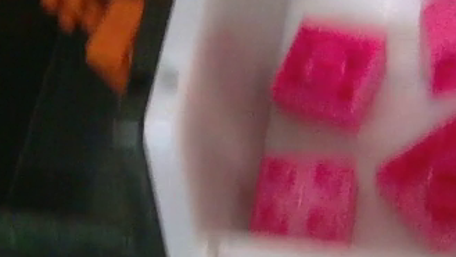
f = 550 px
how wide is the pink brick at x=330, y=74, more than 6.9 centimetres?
No

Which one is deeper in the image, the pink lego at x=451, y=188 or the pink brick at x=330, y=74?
The pink brick

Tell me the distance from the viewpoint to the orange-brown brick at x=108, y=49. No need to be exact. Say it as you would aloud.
Twenty-three centimetres

